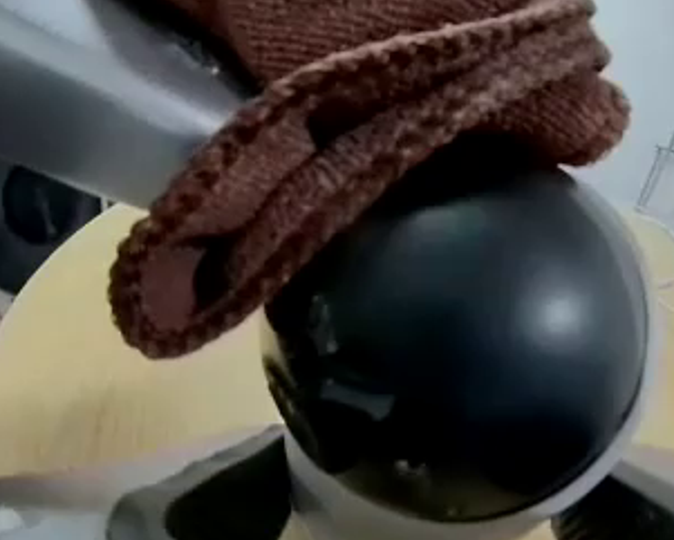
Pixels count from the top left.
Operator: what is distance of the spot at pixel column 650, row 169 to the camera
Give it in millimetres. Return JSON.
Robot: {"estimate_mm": 1130}
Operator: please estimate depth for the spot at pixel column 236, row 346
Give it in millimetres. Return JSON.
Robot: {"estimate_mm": 172}
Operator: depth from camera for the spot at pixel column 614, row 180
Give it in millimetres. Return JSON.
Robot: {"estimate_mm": 1295}
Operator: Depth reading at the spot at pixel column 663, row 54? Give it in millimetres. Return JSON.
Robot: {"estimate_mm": 905}
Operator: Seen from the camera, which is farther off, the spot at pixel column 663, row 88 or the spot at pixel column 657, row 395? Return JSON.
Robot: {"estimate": "spot at pixel column 663, row 88"}
